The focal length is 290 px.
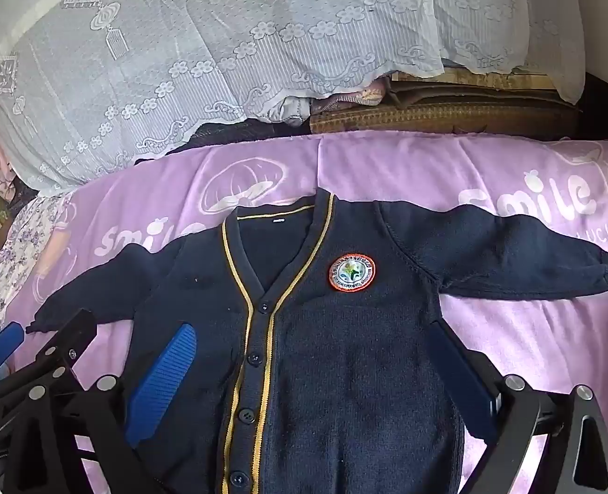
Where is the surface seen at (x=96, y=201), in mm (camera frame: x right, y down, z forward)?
(-503, -106, 556)

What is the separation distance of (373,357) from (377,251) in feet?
0.410

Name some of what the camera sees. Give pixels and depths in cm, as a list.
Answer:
- badge [352, 274]: 30.1 cm
- cardigan [370, 367]: 22.9 cm

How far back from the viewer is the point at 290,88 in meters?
0.538

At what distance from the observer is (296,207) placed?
0.399 metres

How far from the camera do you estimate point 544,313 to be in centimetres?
21.4

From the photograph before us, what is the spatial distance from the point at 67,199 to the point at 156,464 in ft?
2.689

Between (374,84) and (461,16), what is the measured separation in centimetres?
25.1

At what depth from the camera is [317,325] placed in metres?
0.265

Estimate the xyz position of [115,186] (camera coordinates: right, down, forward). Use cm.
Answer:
(-44.9, -14.0, 56.6)

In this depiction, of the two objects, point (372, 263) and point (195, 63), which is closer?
point (372, 263)

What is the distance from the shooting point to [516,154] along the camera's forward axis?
1.095 feet

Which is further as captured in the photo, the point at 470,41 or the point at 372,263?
the point at 470,41

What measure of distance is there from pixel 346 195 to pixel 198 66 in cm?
46.1

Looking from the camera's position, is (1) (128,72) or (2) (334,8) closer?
(2) (334,8)

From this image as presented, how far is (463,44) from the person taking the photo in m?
0.388

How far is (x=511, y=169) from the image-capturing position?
323 mm

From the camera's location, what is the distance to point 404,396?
7.99 inches
